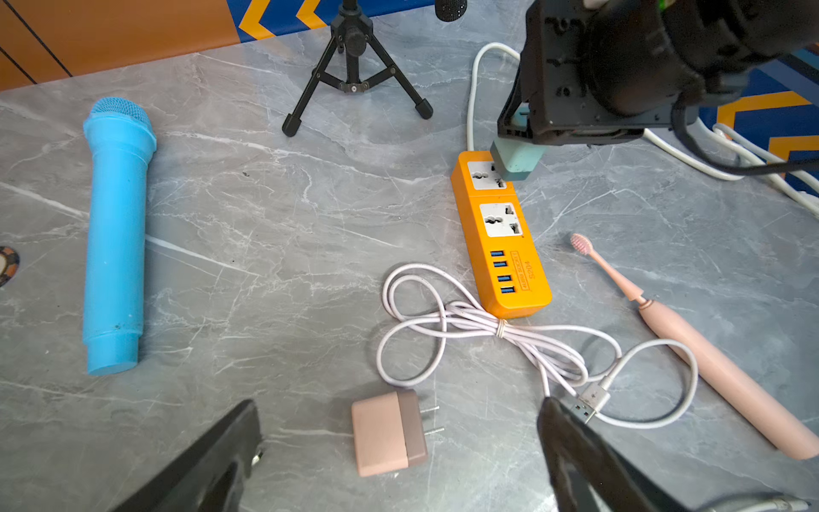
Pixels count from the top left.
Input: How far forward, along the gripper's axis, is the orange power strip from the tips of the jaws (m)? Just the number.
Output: 0.151
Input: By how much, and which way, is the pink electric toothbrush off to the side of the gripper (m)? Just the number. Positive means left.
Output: -0.257
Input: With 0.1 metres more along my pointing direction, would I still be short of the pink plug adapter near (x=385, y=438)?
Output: no
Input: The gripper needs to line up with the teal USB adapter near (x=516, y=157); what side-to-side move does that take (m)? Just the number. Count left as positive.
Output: -0.097
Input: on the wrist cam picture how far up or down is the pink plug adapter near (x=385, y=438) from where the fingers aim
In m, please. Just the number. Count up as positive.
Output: -0.097
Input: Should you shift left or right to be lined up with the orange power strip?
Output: right
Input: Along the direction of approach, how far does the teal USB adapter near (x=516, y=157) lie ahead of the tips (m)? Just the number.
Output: 0.186
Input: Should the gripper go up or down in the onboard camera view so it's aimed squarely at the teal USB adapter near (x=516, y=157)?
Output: up
